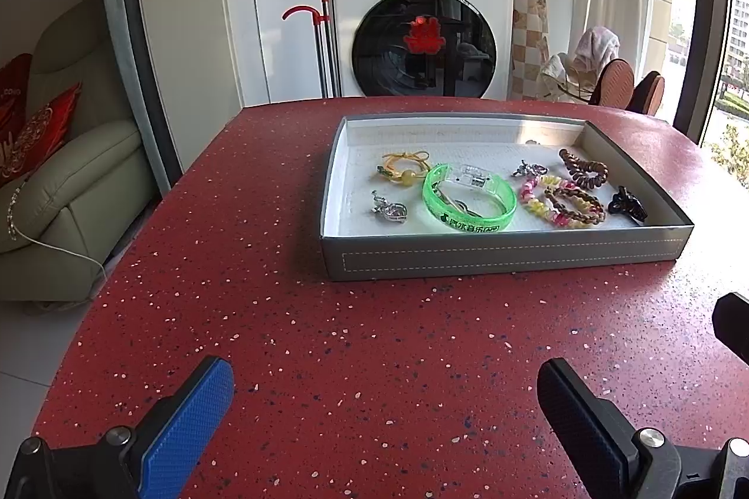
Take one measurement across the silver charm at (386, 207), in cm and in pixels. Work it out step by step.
True span ≈ 3.0 cm
Endpoints: (373, 201), (406, 217)
Apparent span = √((406 − 373)² + (217 − 201)²) = 37 px
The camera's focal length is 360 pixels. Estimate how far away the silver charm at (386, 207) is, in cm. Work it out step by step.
Distance = focal length × true span ÷ apparent span = 360 × 3.0 ÷ 37 = 29.2 cm
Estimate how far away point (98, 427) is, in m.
0.15
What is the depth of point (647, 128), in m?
0.45
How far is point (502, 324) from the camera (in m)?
0.20
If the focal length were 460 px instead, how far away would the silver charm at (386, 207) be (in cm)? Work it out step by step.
Distance = focal length × true span ÷ apparent span = 460 × 3.0 ÷ 37 = 37.3 cm
